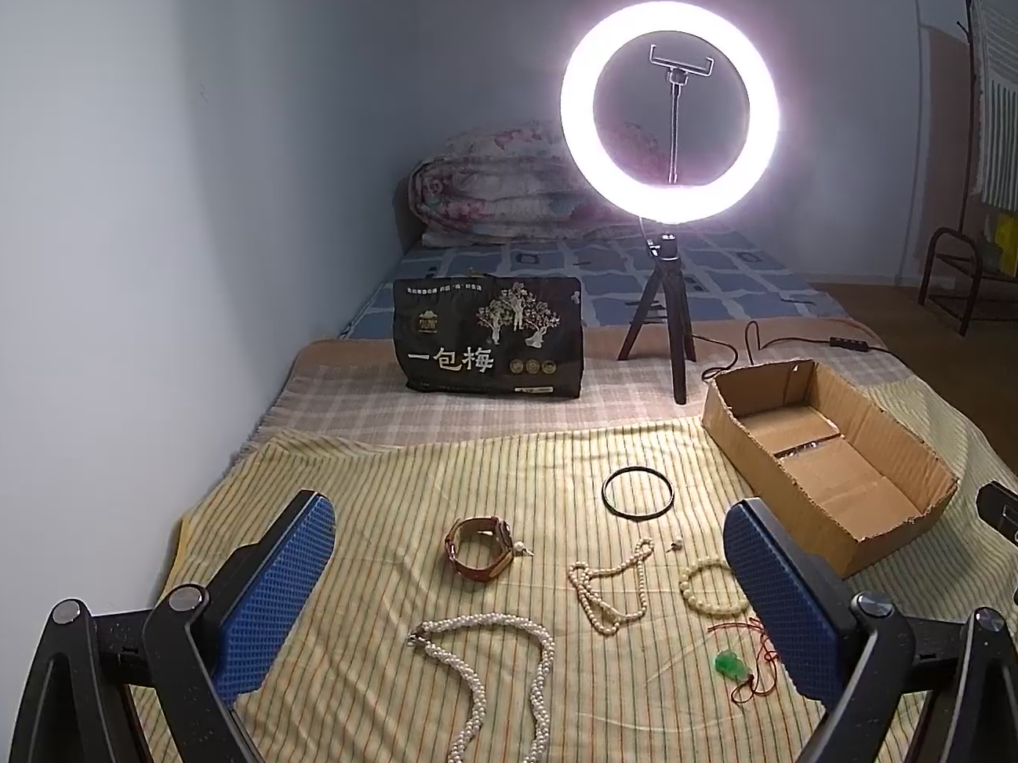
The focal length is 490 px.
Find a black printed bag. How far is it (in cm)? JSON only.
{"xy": [481, 332], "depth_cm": 58.5}
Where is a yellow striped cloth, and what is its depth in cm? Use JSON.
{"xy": [655, 697], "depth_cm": 26.2}
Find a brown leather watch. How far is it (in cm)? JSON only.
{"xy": [493, 527], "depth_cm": 40.1}
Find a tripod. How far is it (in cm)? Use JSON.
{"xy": [668, 269], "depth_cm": 56.2}
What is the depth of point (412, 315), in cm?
59.5
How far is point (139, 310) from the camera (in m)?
0.350
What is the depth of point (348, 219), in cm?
90.7
